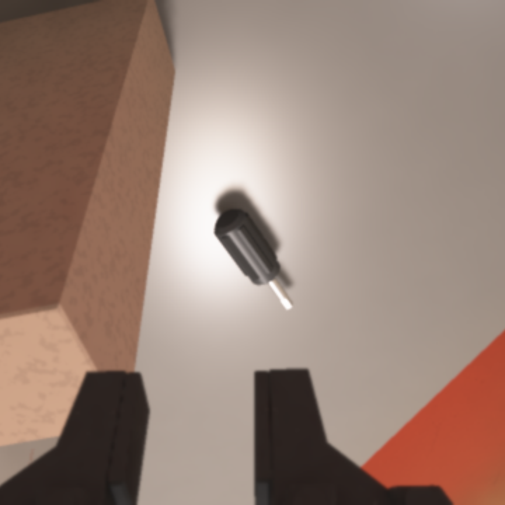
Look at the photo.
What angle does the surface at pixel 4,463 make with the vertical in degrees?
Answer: 0
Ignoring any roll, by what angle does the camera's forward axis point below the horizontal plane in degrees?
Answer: 51
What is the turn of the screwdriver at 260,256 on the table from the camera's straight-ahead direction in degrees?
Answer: 26
